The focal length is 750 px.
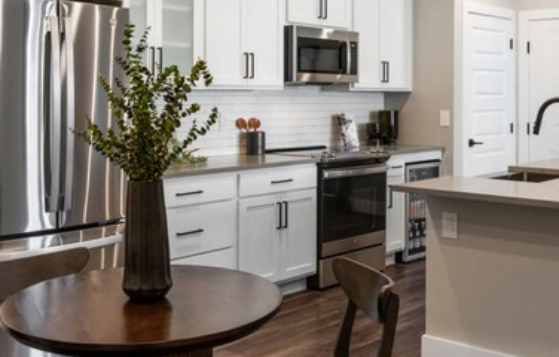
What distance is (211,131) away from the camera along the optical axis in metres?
5.30

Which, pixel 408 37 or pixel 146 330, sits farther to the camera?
pixel 408 37

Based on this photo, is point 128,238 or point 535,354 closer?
point 128,238

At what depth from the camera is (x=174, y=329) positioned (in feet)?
6.03

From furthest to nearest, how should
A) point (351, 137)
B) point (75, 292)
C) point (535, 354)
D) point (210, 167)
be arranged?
point (351, 137)
point (210, 167)
point (535, 354)
point (75, 292)

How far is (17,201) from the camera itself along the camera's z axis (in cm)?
344

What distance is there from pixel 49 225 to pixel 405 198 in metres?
3.15

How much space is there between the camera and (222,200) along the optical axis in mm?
4551

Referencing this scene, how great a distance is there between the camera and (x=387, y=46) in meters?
6.18

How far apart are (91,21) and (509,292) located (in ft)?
7.68

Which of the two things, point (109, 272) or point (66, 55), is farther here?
point (66, 55)

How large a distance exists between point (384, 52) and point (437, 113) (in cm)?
71

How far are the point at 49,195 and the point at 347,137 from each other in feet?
9.91

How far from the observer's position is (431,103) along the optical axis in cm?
637

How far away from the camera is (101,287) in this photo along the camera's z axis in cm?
227

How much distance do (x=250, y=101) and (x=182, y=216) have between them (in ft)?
4.78

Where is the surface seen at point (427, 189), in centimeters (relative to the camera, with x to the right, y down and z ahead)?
(69, 5, 345)

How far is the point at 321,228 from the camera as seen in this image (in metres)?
5.15

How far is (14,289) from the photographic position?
8.50ft

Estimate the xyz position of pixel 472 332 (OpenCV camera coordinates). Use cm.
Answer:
(93, 74, 362)

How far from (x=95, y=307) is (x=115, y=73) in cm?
190

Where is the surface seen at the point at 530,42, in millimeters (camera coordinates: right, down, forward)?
(2344, -1271, 6859)

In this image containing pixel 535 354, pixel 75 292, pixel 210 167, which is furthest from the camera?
pixel 210 167
